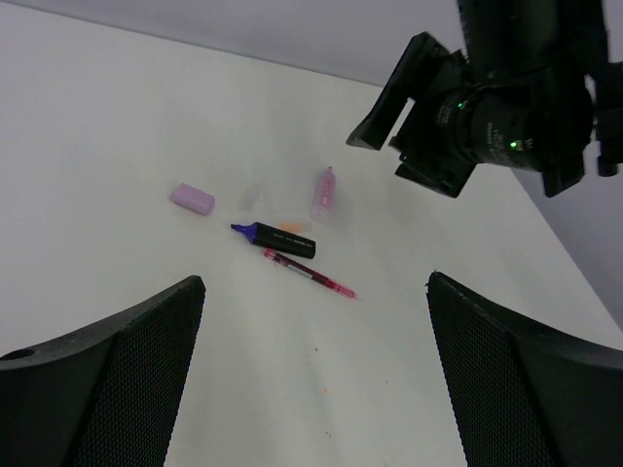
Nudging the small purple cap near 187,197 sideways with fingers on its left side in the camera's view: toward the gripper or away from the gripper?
Toward the gripper.

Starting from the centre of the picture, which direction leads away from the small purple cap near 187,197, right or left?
Right.

